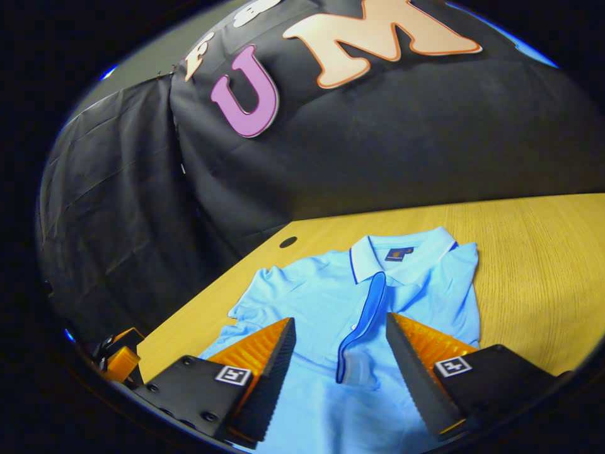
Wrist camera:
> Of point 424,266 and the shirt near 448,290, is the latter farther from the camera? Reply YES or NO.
NO.
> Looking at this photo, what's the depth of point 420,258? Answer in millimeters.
231 mm.
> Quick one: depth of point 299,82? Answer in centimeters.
34.5 cm.
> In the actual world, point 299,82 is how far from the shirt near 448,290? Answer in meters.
0.515 m.
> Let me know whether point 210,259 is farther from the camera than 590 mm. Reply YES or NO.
YES.
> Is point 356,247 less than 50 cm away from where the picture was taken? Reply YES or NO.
YES.
